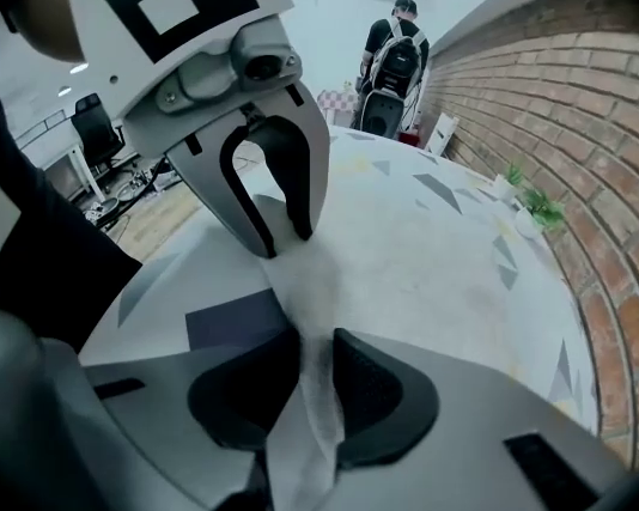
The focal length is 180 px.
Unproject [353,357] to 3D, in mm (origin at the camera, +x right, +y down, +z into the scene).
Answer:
(17, 51, 84)

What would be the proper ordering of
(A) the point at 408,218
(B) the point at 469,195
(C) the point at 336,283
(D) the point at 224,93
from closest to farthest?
(D) the point at 224,93, (C) the point at 336,283, (A) the point at 408,218, (B) the point at 469,195

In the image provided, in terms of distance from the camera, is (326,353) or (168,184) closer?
(326,353)

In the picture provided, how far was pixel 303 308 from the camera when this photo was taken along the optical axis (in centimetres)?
13.4

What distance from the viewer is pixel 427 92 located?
1354 millimetres

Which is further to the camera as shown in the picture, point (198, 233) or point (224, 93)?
point (198, 233)

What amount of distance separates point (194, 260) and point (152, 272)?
4.1 centimetres

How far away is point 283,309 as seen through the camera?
0.429 ft

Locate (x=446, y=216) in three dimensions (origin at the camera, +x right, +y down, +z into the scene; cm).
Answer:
(18.6, -5.6, 22.9)

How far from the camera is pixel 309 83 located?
1.907 metres

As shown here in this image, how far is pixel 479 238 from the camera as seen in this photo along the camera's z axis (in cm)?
20.7

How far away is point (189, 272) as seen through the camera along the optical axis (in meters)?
0.132

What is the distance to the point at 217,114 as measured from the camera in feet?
0.238

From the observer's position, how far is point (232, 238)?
6.29 inches

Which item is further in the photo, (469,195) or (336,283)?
(469,195)

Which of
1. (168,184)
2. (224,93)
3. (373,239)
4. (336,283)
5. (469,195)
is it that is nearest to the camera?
(224,93)

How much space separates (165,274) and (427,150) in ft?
4.609

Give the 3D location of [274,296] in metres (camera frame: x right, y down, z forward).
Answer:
(-0.034, 0.031, 0.134)

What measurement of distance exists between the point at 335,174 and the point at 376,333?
0.749 ft

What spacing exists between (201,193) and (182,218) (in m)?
1.457

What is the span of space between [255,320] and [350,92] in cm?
238.8

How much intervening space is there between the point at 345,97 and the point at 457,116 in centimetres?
140.5

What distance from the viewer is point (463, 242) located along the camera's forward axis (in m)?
0.197
